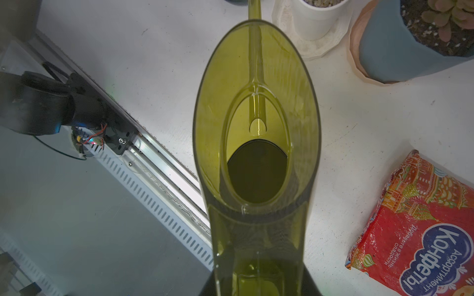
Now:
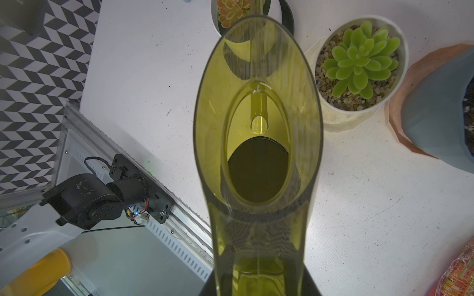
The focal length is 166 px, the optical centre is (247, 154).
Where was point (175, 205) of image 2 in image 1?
[138, 135]
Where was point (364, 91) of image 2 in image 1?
out of view
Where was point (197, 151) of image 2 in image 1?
moved
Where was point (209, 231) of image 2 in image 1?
[173, 163]
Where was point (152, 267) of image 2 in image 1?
[100, 210]
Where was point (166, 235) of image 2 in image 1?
[123, 169]
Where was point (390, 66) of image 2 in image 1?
out of view
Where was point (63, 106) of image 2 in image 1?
out of view
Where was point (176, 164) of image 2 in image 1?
[145, 89]
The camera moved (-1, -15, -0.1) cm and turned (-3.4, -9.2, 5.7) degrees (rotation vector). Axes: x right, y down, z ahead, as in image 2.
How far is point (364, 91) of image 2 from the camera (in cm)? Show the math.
Match in image 1: out of view, so can't triangulate
Depth by eye ≈ 17.3 cm
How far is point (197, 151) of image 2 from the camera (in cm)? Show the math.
Match in image 1: it moved, so can't triangulate
Depth by eye ≈ 7.8 cm
